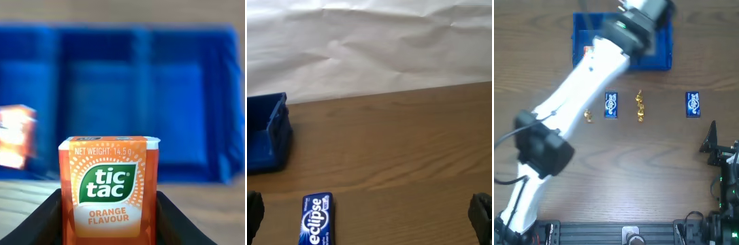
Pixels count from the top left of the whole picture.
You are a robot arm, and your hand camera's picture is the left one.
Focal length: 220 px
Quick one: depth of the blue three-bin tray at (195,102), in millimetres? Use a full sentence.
In this image, the depth of the blue three-bin tray at (195,102) is roughly 307 millimetres.
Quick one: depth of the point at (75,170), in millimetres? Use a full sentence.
In this image, the depth of the point at (75,170) is roughly 75 millimetres.
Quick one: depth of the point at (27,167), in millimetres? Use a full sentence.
In this image, the depth of the point at (27,167) is roughly 253 millimetres.
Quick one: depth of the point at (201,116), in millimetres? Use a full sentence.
In this image, the depth of the point at (201,116) is roughly 304 millimetres.
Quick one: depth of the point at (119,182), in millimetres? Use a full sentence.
In this image, the depth of the point at (119,182) is roughly 76 millimetres.
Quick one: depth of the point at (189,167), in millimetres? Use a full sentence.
In this image, the depth of the point at (189,167) is roughly 288 millimetres.
